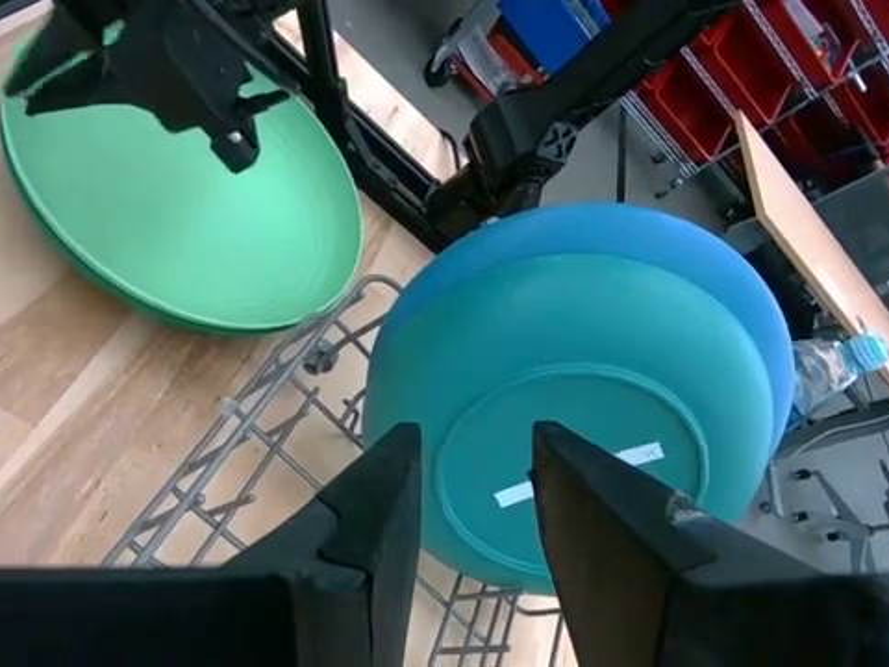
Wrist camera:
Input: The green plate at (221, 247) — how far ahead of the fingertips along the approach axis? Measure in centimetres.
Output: about 33.4 centimetres
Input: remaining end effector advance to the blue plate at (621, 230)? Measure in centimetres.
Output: about 21.8 centimetres
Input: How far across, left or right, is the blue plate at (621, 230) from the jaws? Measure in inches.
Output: right by 3.8 inches
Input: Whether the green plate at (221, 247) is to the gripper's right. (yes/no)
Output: no
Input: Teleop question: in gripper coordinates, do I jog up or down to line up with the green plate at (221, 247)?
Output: down
